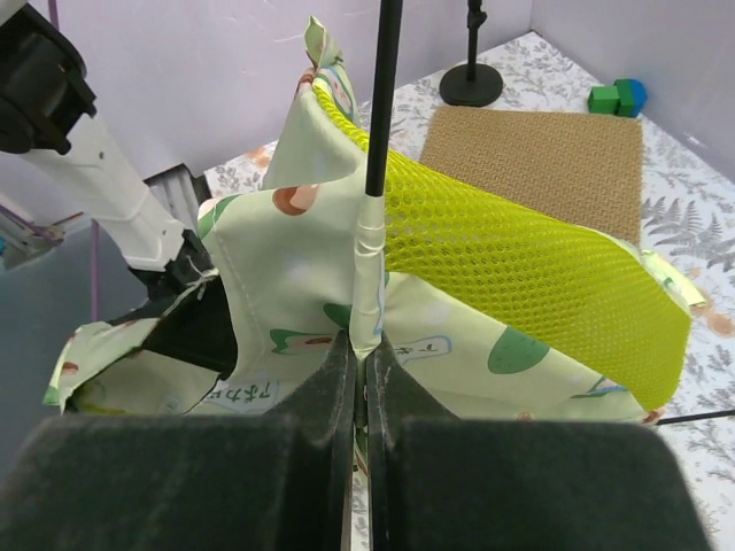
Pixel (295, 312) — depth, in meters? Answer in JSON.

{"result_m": 0.148}

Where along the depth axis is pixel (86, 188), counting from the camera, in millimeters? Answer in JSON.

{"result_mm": 422}

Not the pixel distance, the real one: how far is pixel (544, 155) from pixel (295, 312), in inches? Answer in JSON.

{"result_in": 26.1}

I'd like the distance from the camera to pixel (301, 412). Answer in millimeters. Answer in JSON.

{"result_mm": 81}

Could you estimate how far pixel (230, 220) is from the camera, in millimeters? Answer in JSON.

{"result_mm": 130}

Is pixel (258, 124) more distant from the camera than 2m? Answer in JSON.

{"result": false}

